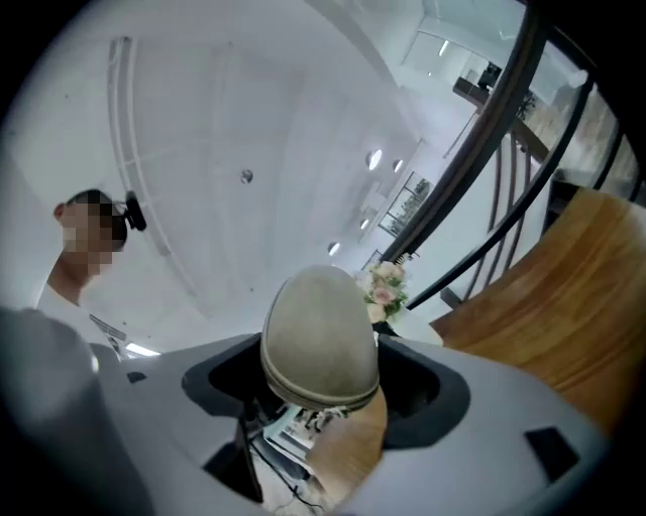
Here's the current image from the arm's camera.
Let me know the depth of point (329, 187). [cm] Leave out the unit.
442
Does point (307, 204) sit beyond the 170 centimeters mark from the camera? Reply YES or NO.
YES
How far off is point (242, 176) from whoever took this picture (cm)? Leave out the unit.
170
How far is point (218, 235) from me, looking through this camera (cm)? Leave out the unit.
266
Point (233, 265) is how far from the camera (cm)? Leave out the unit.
344
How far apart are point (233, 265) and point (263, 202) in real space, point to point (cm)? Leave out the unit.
170
